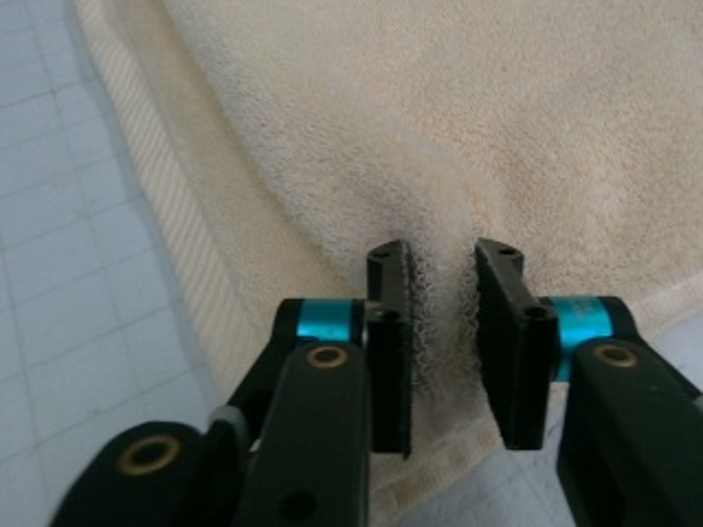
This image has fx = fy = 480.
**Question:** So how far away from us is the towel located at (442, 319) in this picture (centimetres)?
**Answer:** around 9.6 cm

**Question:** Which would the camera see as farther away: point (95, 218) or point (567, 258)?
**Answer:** point (95, 218)

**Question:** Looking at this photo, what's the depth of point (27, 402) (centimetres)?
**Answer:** around 11.7 cm

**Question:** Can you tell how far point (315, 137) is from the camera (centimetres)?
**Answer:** around 12.8 cm

